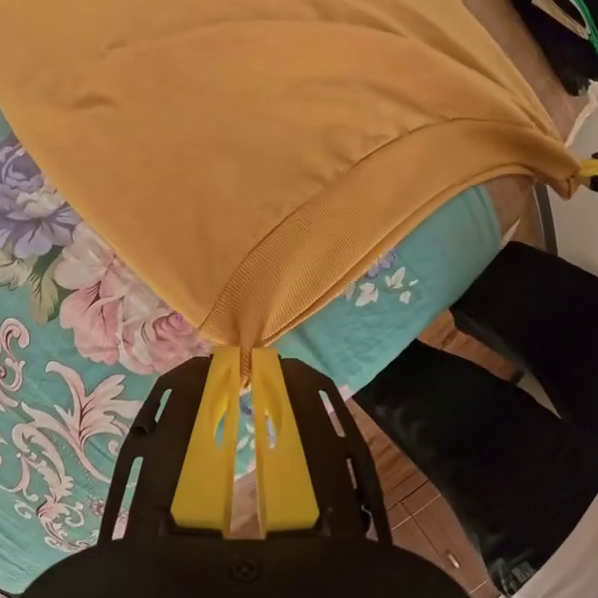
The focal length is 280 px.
Q: i need the depth for the point at (394, 323)
Use cm.
A: I'd estimate 28.0 cm.
Q: Quick one: the point at (126, 199) or the point at (196, 515), which is farther out from the camera?
A: The point at (126, 199), I'd say.
Q: Farther one, the point at (345, 323) or the point at (80, 242)?
A: The point at (345, 323), by depth.
Q: Using depth, how far is the point at (196, 515) from the point at (83, 429) in cm?
A: ~23.6 cm
Q: Please compute the straight-line distance between the point at (106, 321) and the point at (80, 242). Use cm.
A: I'd say 6.5 cm.
Q: How far away does the point at (106, 321) sit from the point where this was shot in cm?
A: The depth is 18.5 cm.
Q: How far is the point at (83, 429) from where the picture was taken in cm?
A: Depth: 19.0 cm.
Q: Say how far the point at (126, 199) is from the point at (345, 323). Use cm.
A: Straight line: 20.9 cm.
